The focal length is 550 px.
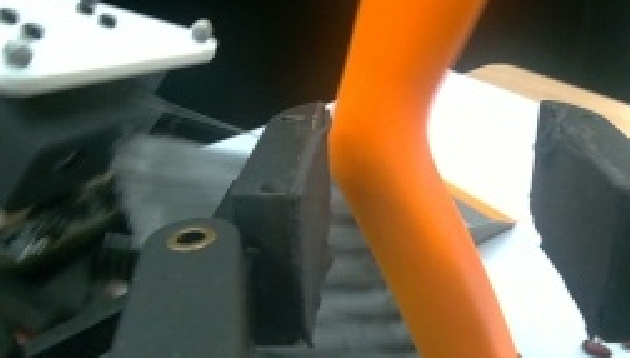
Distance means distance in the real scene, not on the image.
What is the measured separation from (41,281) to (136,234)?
0.029m

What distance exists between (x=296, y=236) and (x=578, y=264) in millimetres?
46

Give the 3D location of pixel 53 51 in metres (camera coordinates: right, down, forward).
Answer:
(-0.064, -0.032, 0.145)

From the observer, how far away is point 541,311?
0.999ft

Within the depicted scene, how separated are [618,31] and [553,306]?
1378 mm

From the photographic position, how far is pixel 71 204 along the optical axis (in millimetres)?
166

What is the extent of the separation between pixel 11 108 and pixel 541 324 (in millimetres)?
272

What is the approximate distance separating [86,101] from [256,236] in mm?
104

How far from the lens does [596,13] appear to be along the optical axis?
138.9 centimetres

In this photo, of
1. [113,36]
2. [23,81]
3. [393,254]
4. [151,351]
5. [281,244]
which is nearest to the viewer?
[151,351]

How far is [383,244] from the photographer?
9.7 centimetres

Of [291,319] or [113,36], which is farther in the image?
[113,36]

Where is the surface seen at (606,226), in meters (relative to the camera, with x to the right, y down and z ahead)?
(0.042, 0.007, 0.074)

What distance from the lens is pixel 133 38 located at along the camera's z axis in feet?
0.536

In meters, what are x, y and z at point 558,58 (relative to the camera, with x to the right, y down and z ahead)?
(0.713, -0.351, 1.493)

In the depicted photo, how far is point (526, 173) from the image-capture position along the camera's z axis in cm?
42.4

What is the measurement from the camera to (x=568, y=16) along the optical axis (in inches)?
56.00

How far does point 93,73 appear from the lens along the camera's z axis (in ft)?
0.490

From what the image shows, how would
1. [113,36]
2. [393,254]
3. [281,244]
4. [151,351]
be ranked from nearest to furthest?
[151,351]
[281,244]
[393,254]
[113,36]

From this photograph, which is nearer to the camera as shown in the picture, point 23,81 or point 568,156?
point 568,156

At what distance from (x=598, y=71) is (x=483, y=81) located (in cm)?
106.1

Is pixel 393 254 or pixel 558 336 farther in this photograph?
pixel 558 336

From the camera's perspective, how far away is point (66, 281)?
6.17 inches
